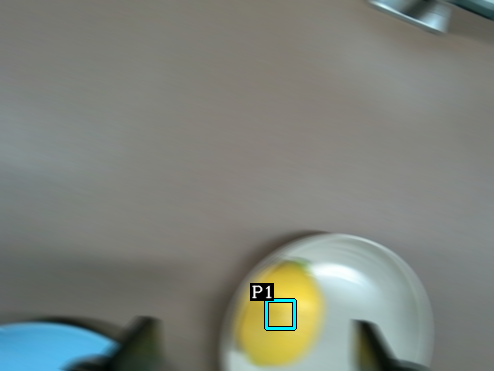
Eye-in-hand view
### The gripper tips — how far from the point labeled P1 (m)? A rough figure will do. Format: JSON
{"answer_m": 0.08}

